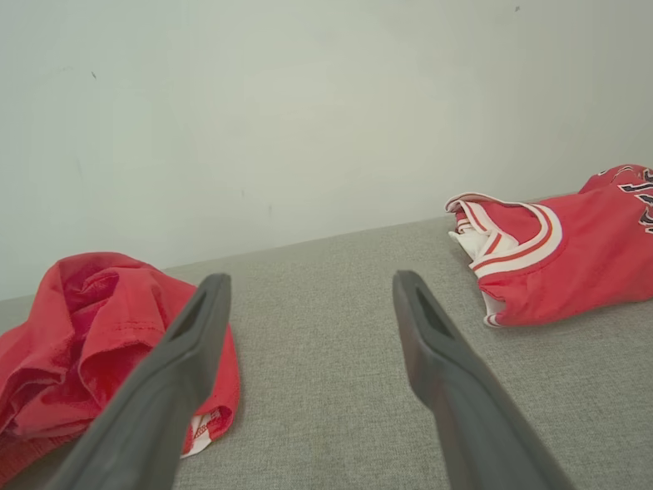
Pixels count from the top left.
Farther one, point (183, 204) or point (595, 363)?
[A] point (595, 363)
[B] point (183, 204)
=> B
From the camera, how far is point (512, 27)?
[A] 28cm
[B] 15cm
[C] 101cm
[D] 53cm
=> D
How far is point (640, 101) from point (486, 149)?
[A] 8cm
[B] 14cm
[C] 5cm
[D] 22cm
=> D
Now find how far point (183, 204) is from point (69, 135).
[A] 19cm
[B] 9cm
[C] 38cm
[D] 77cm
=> A
